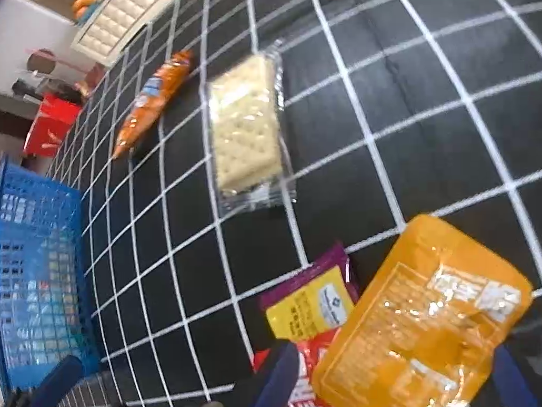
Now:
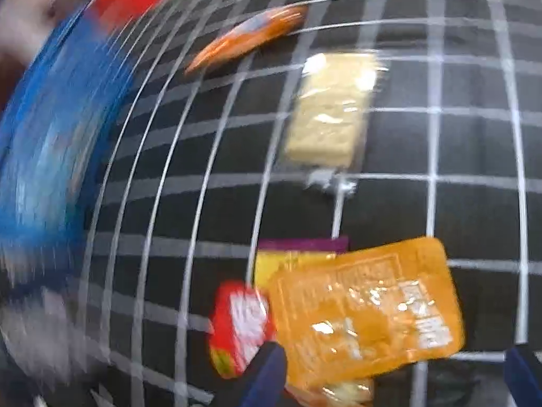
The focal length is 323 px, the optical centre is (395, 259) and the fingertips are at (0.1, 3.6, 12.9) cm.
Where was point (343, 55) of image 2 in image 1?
[233, 71]
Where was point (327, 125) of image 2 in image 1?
[244, 143]
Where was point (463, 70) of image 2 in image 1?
[355, 22]
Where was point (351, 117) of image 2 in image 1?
[261, 123]
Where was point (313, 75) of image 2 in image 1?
[213, 103]
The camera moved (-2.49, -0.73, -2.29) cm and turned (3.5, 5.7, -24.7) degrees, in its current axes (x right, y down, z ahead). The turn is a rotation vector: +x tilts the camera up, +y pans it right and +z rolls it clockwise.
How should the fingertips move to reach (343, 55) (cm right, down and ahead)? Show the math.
In image 1: (233, 71)
Lens distortion: too large to triangulate
Depth by eye ≈ 18.0 cm
Right of the camera ≈ -3.4 cm
Down from the camera ≈ -13.5 cm
Offset = (right, down, depth) - fingertips = (-3.4, -13.5, 18.0) - (0.1, 3.6, 12.9) = (-3.5, -17.1, 5.1) cm
Between the fingers? no
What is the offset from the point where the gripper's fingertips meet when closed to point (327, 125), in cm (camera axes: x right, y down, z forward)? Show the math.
In image 1: (244, 143)
Lens distortion: too large to triangulate
Depth by eye ≈ 17.1 cm
Right of the camera ≈ -3.9 cm
Down from the camera ≈ -7.7 cm
Offset = (right, down, depth) - fingertips = (-3.9, -7.7, 17.1) - (0.1, 3.6, 12.9) = (-4.0, -11.3, 4.2) cm
Between the fingers? no
